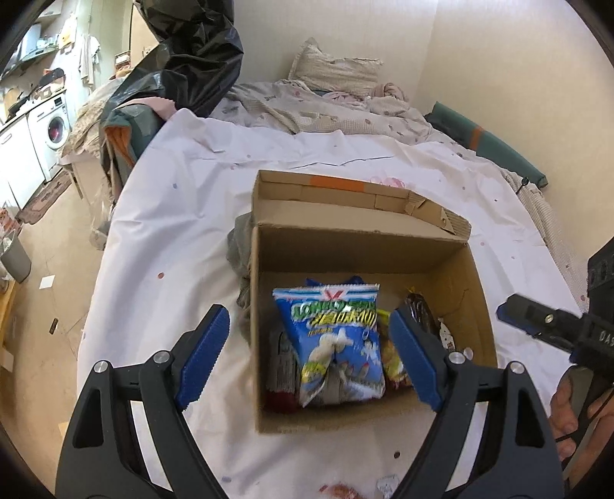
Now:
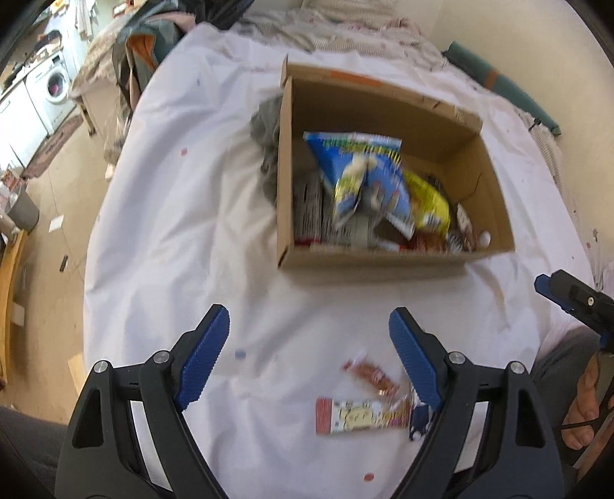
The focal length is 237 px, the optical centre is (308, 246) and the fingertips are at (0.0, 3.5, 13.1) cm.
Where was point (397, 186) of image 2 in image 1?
[368, 356]
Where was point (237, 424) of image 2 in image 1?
out of view
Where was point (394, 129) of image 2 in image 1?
[373, 257]
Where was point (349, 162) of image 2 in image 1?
[316, 344]
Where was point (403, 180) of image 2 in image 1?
[375, 342]
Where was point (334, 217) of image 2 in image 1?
[301, 394]
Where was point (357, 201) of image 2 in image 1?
[325, 377]
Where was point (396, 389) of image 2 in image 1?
out of view
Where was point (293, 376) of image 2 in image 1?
[275, 497]
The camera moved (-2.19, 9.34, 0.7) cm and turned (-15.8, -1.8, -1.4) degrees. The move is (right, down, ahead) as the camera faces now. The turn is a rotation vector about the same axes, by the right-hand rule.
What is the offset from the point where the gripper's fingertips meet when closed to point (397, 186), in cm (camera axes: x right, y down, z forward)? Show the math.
Match in image 1: (368, 356)
Lens distortion: too large to triangulate
Depth ≈ 18.8 cm
Right of the camera ≈ 7.7 cm
Down from the camera ≈ -5.1 cm
From the fingertips = (right, down, depth) - fingertips = (7.7, -5.1, 18.8) - (0.0, 3.5, 13.1) = (7.7, -8.6, 5.7) cm
Would the fingertips close on that exact spot? no
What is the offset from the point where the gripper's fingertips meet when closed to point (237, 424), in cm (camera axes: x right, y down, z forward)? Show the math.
Match in image 1: out of view, so can't triangulate
Depth ≈ 16.2 cm
Right of the camera ≈ -6.4 cm
Down from the camera ≈ 16.1 cm
From the fingertips = (right, down, depth) - fingertips = (-6.4, 16.1, 16.2) - (0.0, 3.5, 13.1) = (-6.4, 12.6, 3.1) cm
Would the fingertips close on that exact spot? no
